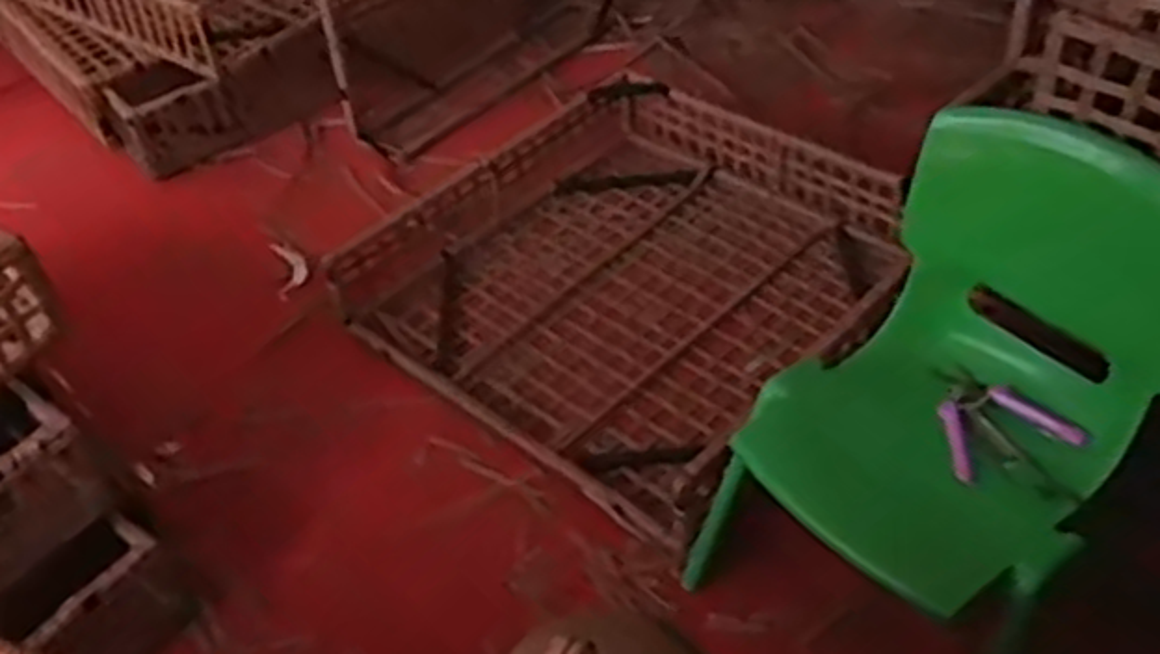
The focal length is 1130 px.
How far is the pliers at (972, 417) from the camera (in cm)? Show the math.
Edges: (944, 434), (1087, 434)
Actual span across the view: about 14.0 cm
Span in pixels = 1087 - 944 = 143 px
Depth = focal length * actual span / span in pixels = 1130 * 14.0 / 143 = 110.6 cm
